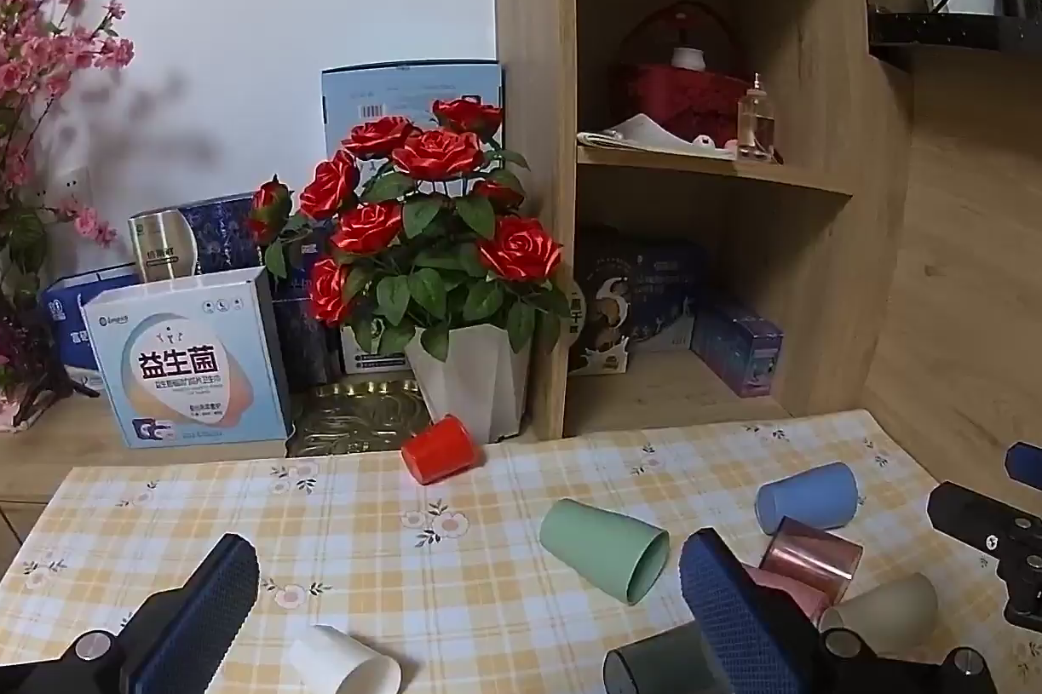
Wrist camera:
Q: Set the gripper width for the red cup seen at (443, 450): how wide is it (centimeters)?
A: 7.6
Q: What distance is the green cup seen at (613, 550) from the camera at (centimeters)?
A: 40.2
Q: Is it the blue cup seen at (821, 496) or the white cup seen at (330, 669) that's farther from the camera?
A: blue cup
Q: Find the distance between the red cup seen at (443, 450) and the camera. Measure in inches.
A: 22.2
